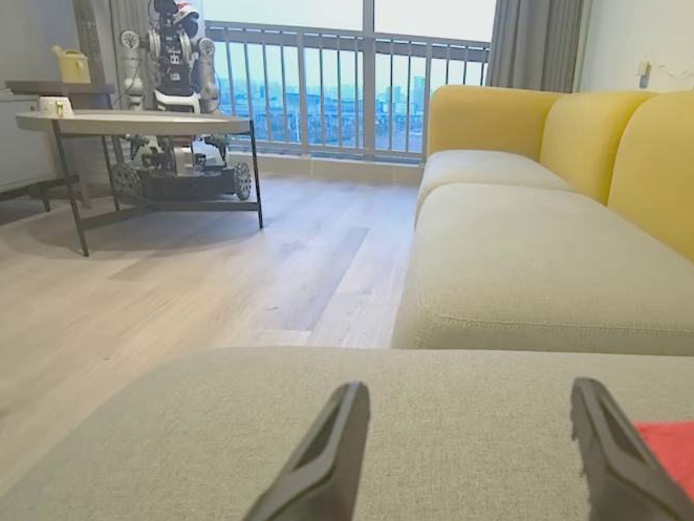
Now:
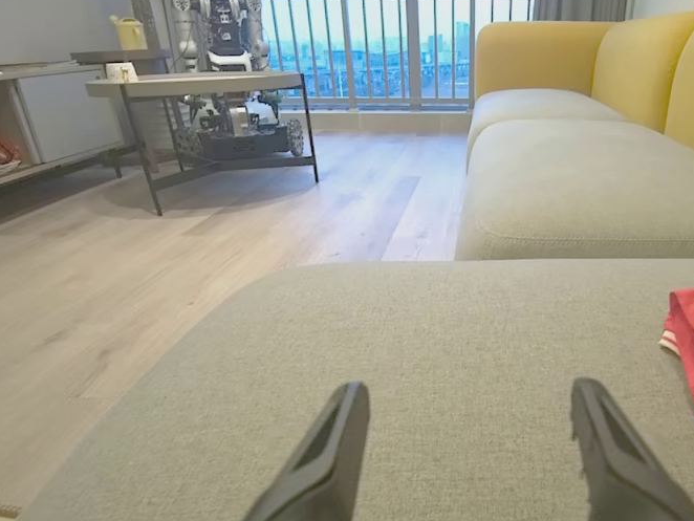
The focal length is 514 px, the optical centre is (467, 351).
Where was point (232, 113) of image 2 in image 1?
[176, 153]
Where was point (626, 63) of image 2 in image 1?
[572, 134]
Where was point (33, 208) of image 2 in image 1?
out of view
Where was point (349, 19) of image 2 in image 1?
[306, 67]
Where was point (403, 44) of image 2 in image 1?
[358, 93]
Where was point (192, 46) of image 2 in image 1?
[138, 84]
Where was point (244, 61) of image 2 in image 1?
[193, 102]
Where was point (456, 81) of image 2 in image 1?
[410, 132]
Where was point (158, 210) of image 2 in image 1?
[85, 250]
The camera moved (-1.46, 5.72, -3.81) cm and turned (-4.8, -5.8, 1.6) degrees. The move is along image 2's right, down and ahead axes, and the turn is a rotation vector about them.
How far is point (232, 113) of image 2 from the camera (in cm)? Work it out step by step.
Same point in image 1: (176, 153)
Lens distortion: small
Corrected for the turn = (176, 153) rotated by (4.8, 5.8, -1.6) degrees = (227, 121)
Parallax in y = 121 - 113 = 8 px, too small to triangulate
Estimated depth ≈ 272.2 cm
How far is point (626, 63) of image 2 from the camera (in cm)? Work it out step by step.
Same point in image 1: (572, 134)
Lens distortion: small
Corrected for the turn = (572, 134) rotated by (4.8, 5.8, -1.6) degrees = (626, 71)
Parallax in y = 71 - 63 = 8 px, too small to triangulate
Estimated depth ≈ 202.3 cm
